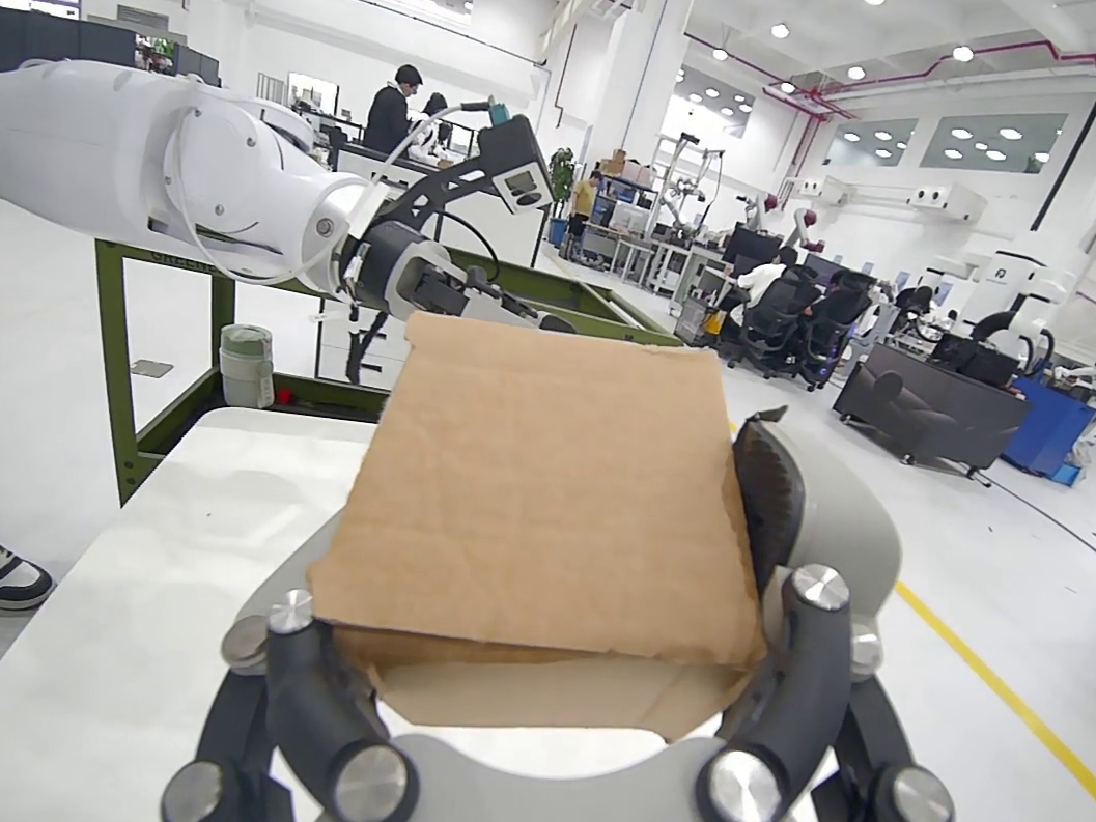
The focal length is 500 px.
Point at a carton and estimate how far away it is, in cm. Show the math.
Position in the image: (538, 553)
Endpoints: (345, 509), (749, 561)
Size in the image = √((749 − 345)² + (561 − 509)²) = 407 px
Actual size ≈ 7.5 cm
Depth = focal length × actual size / size in the image = 500 × 7.5 / 407 = 9.2 cm
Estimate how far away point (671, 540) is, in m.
0.092
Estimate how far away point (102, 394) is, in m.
1.559
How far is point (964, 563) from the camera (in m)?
2.193
